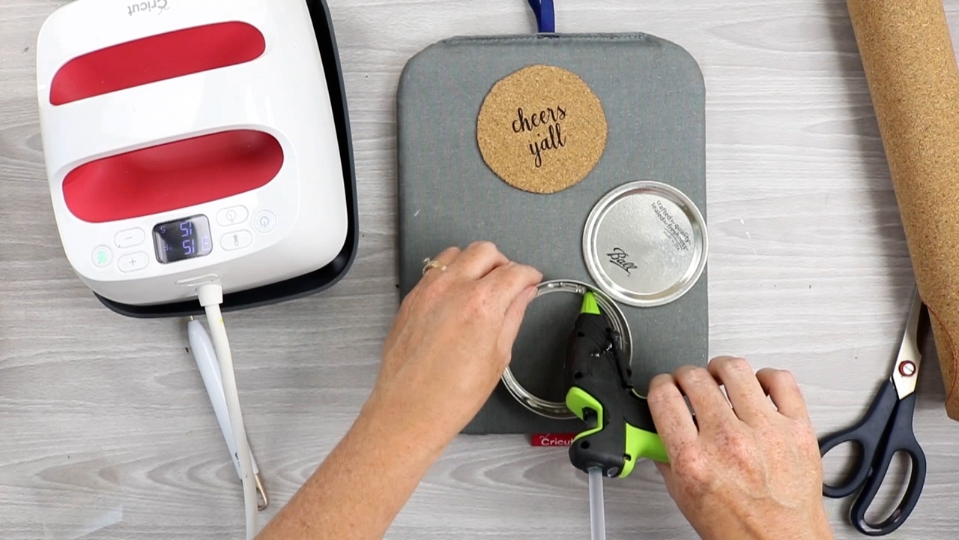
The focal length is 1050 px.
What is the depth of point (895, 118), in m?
0.678
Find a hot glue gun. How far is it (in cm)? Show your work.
Position in the image: (605, 400)
Endpoints: (584, 296), (624, 477)
Span in pixels = √((624 - 584)² + (477 - 296)²) = 185 px
Real span ≈ 11.2 cm
Distance = focal length · real span / span in pixels = 1050 · 11.2 / 185 = 63.6 cm
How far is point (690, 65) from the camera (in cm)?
70.6
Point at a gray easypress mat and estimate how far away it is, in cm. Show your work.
Position in the image: (552, 221)
Endpoints: (527, 37), (581, 426)
Span in pixels = √((581 - 527)² + (426 - 37)²) = 393 px
Real span ≈ 26.4 cm
Distance = focal length · real span / span in pixels = 1050 · 26.4 / 393 = 70.5 cm
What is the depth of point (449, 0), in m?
0.729
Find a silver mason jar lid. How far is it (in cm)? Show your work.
Position in the image: (613, 324)
Endpoints: (530, 409), (602, 293)
Span in pixels = √((602 - 530)² + (409 - 293)²) = 137 px
Real span ≈ 9.1 cm
Distance = focal length · real span / span in pixels = 1050 · 9.1 / 137 = 69.7 cm
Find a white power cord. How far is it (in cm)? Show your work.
Position in the image: (233, 399)
Endpoints: (208, 283), (254, 537)
Span in pixels = √((254 - 208)² + (537 - 283)²) = 258 px
Real span ≈ 16.1 cm
Distance = focal length · real span / span in pixels = 1050 · 16.1 / 258 = 65.5 cm
